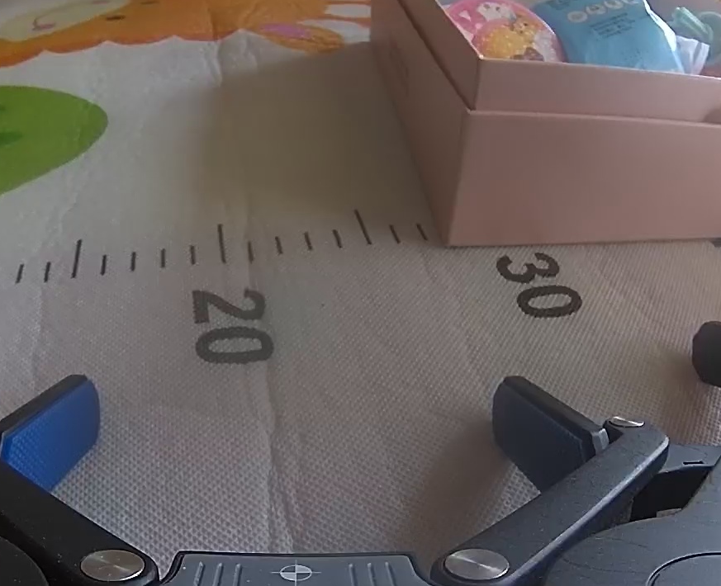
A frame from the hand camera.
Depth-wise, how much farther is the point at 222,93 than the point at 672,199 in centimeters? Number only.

8.3

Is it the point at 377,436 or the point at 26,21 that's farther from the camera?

point at 26,21

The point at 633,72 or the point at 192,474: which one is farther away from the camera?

point at 633,72

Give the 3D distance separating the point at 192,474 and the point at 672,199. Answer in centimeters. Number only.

18.5

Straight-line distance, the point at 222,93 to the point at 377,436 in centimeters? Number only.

20.3

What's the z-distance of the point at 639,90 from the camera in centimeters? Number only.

17.5

